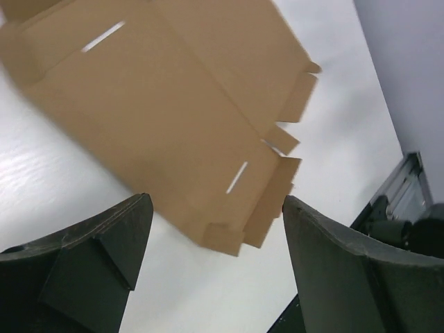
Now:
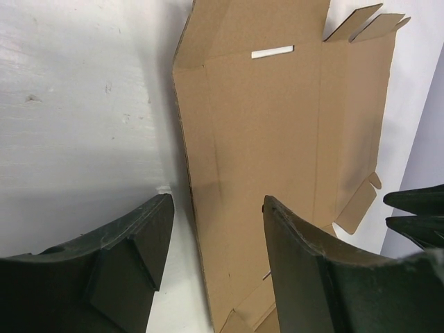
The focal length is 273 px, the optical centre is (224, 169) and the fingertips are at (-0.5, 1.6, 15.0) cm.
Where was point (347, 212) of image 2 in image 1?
[290, 107]
